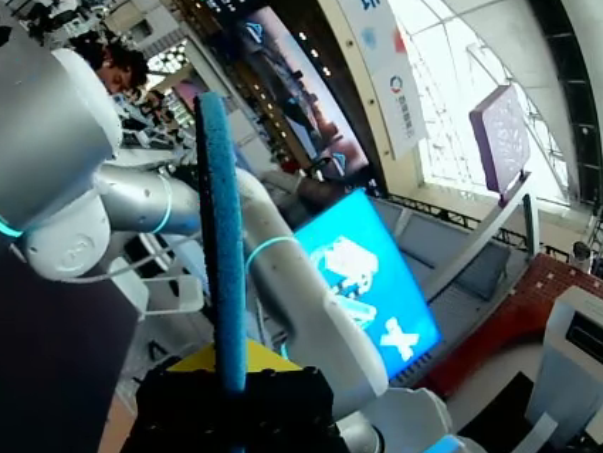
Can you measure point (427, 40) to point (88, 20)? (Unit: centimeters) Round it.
about 771 centimeters

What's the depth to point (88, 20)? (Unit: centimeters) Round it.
about 405 centimeters

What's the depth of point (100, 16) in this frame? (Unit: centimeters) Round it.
about 438 centimeters

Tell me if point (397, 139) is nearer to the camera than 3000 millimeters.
no

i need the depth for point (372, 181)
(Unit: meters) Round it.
about 7.81 meters

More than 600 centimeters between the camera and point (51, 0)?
no

